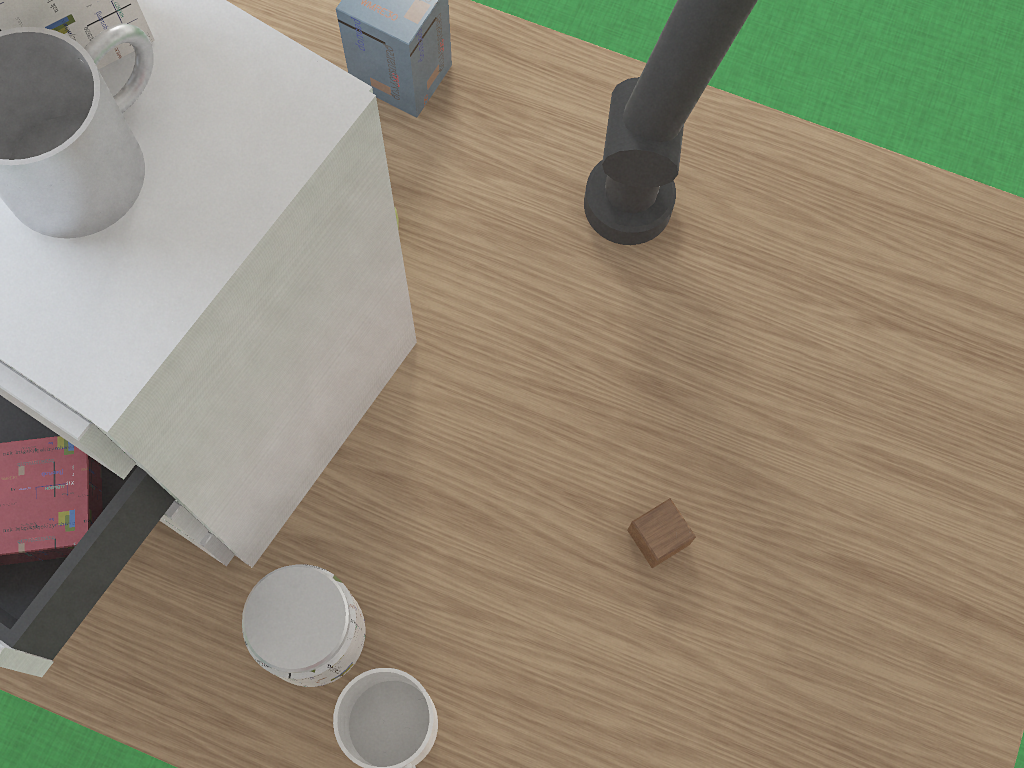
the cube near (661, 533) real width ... 4.5 centimetres.
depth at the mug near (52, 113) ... 69.9 centimetres.
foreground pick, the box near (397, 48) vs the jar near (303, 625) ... The jar.
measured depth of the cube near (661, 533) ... 101.8 centimetres.
